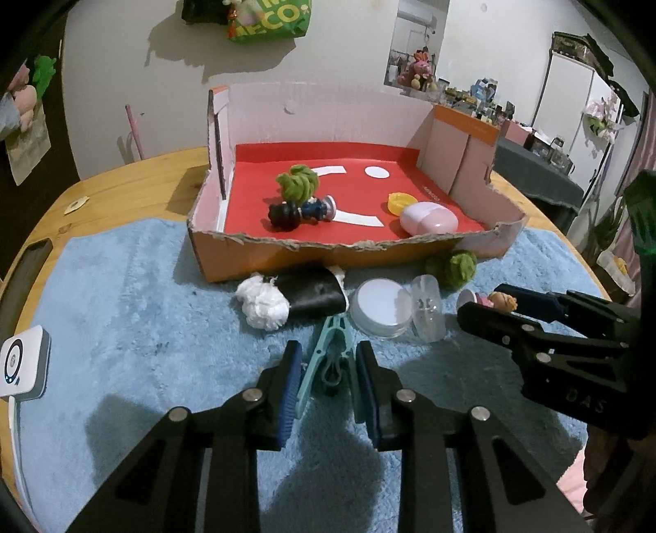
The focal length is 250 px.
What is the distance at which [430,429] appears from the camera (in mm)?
58

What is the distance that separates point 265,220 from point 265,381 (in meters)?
0.148

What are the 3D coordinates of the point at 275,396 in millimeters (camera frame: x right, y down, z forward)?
(-17, 38, 77)

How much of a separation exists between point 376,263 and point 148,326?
0.506 feet

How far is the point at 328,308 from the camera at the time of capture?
138 mm

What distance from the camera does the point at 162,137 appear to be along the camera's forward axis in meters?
0.890

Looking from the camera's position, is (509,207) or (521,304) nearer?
(521,304)

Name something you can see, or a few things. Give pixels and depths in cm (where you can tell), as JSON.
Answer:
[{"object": "dark-haired figurine", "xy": [303, 211], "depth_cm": 19.4}, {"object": "teal clothes peg", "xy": [328, 361], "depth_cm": 12.3}, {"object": "yellow cap", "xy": [399, 203]}, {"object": "pink case", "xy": [428, 219], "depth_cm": 18.7}, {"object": "blue towel", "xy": [135, 311], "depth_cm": 13.1}, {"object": "black-and-white plush", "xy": [295, 299], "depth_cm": 13.3}]

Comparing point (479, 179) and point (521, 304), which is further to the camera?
point (479, 179)

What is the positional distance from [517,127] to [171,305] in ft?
5.544

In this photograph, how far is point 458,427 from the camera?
0.203ft

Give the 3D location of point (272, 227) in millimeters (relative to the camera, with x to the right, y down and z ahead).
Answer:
(-44, -43, 195)

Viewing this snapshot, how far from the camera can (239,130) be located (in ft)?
0.818

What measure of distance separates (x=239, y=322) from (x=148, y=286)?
0.077 meters

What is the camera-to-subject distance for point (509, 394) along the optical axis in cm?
13.2

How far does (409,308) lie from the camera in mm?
151

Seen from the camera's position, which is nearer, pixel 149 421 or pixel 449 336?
pixel 149 421

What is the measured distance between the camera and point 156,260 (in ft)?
0.535
